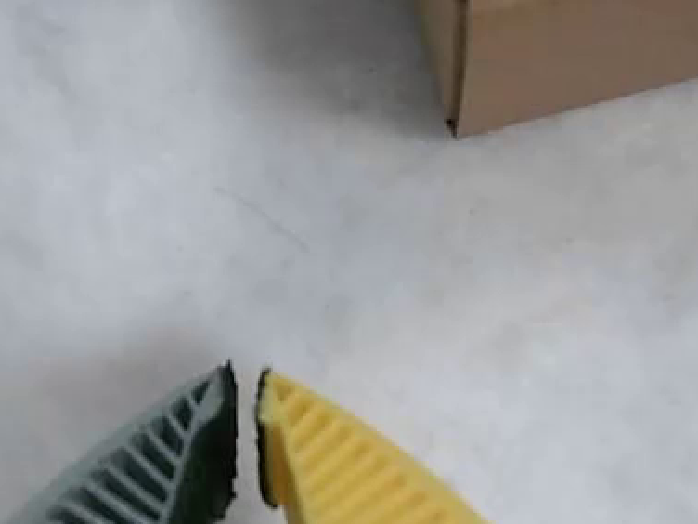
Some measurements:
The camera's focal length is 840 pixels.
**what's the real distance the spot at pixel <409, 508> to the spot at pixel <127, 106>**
0.090 metres

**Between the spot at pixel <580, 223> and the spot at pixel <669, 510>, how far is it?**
0.047 metres

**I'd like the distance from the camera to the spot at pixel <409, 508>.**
0.100 metres

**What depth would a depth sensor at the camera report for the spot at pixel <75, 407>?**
0.145 metres

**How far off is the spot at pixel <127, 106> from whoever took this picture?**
0.150 metres

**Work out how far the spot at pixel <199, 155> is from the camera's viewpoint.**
0.148 metres

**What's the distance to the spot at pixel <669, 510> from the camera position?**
0.134 metres

